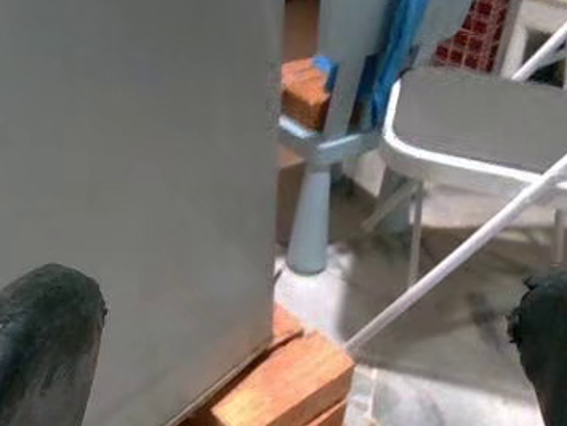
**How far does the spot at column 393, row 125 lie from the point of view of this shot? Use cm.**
97.0

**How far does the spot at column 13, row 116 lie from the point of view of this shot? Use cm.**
43.5

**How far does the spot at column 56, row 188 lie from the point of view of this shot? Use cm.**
48.5

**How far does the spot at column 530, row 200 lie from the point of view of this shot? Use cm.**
89.6

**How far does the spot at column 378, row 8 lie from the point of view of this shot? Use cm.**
108.1

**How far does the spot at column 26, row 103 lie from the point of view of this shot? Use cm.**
43.9

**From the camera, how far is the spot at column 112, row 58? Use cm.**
48.6

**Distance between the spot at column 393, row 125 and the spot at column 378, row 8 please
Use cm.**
23.1

